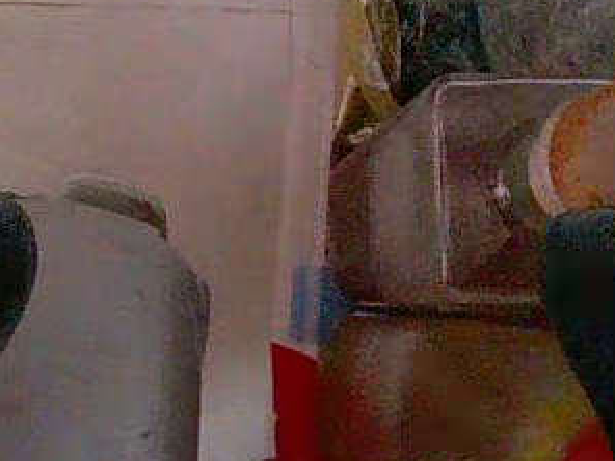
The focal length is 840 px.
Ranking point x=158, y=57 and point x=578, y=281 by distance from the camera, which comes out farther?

point x=158, y=57

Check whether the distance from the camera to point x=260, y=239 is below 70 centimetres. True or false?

True

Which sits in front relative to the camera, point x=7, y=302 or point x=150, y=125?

point x=7, y=302

